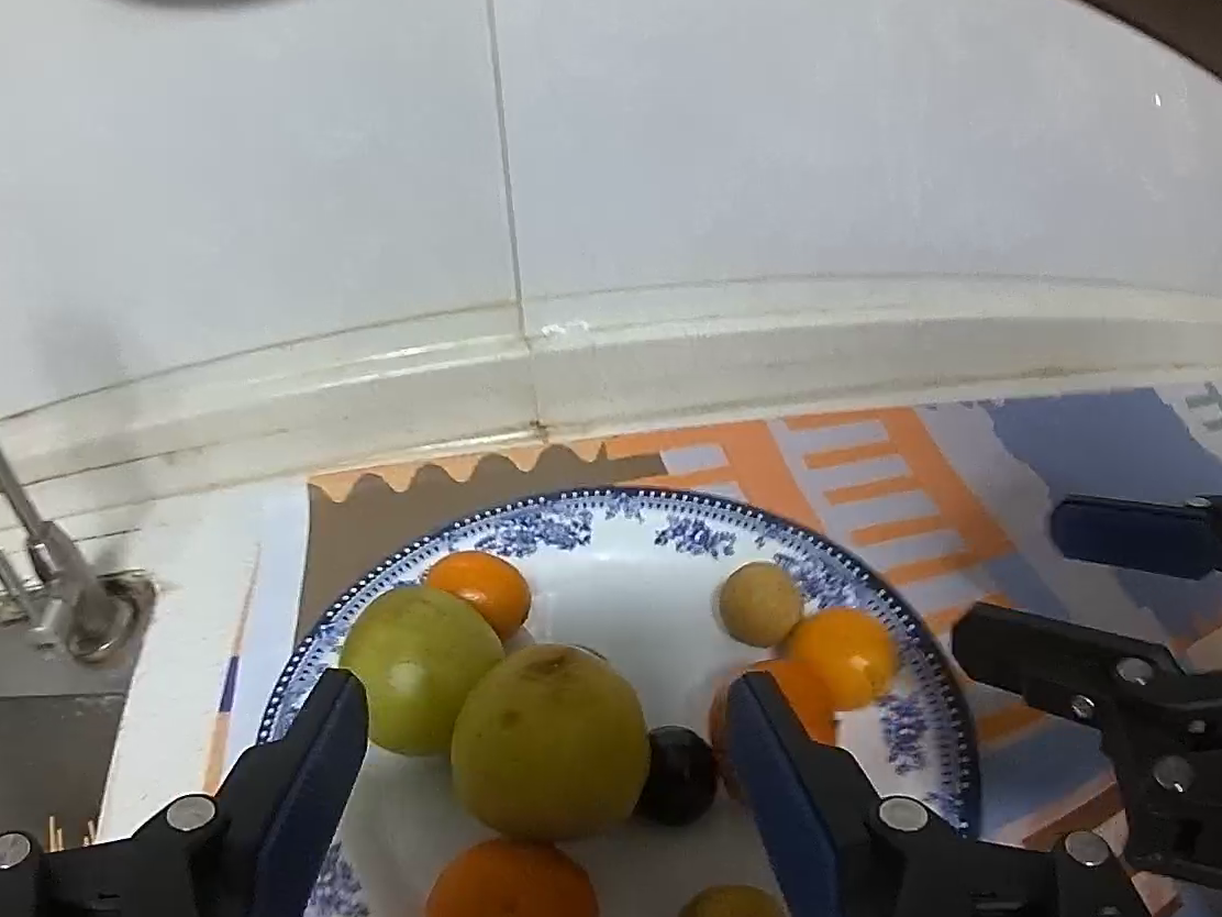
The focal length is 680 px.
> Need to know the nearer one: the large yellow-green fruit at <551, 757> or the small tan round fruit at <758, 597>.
the large yellow-green fruit
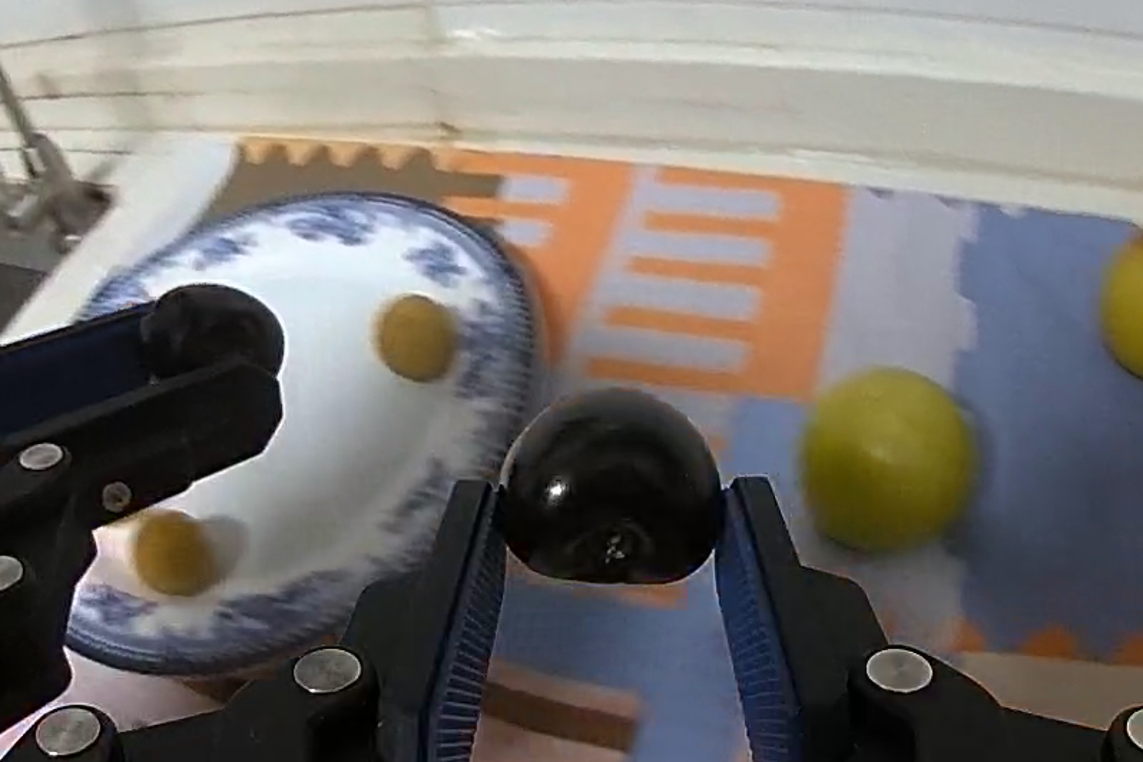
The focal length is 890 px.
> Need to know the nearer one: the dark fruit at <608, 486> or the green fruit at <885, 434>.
the dark fruit
